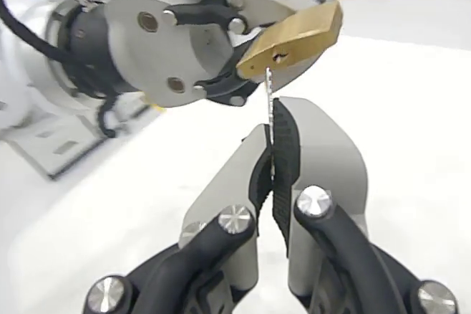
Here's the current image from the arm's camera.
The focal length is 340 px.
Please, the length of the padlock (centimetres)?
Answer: Judging from the image, the padlock is about 5.4 centimeters long.
